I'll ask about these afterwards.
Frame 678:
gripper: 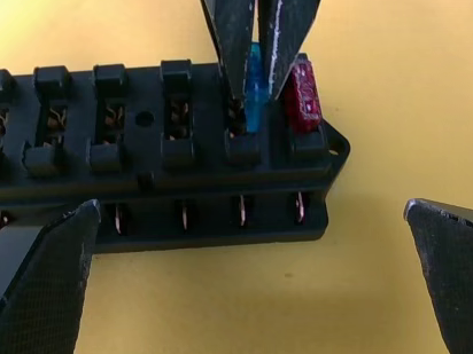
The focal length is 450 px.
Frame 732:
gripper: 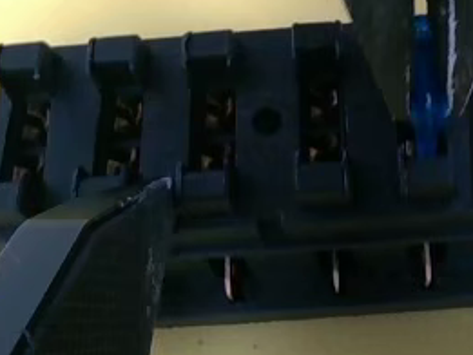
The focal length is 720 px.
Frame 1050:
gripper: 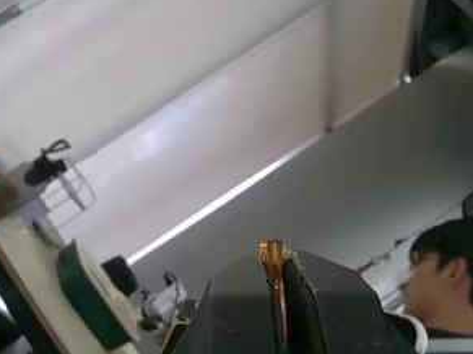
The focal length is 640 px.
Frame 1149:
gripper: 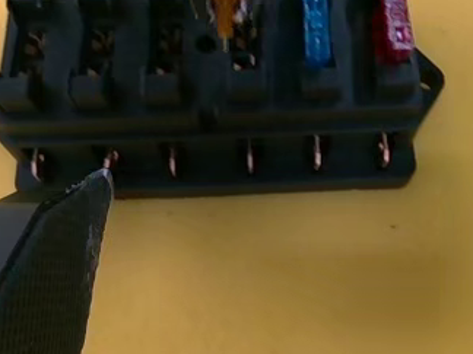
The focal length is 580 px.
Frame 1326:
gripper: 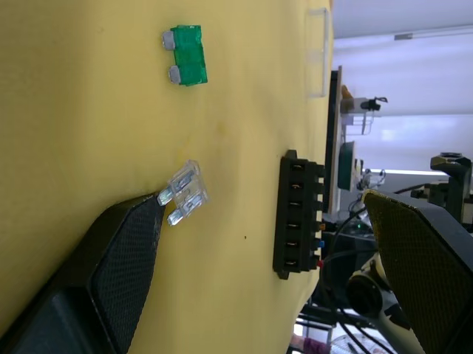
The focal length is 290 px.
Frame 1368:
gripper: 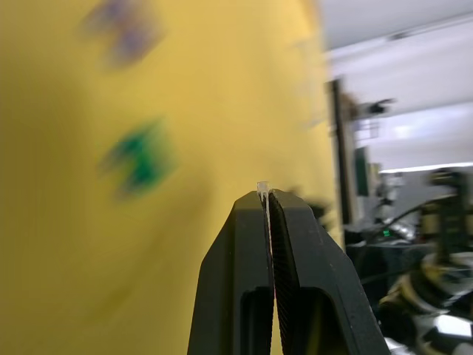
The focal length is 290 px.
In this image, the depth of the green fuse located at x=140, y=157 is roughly 11.4 cm.
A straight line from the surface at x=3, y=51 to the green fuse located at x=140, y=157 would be 5.1 cm long.
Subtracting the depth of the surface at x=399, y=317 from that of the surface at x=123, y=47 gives -29.4 cm.
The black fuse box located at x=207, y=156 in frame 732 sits 11.8 cm from the camera.
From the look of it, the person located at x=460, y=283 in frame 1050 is 112.8 cm from the camera.
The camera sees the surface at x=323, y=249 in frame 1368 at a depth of 6.5 cm.
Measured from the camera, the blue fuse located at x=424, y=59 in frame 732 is 9.2 cm away.
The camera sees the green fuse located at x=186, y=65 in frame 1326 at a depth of 9.5 cm.
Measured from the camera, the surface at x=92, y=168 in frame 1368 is 9.6 cm away.
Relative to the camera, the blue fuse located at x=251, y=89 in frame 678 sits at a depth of 9.8 cm.
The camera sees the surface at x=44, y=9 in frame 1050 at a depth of 137.6 cm.
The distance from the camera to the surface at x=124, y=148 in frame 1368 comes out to 10.8 cm.
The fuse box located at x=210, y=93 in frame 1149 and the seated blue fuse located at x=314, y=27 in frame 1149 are 2.6 cm apart.
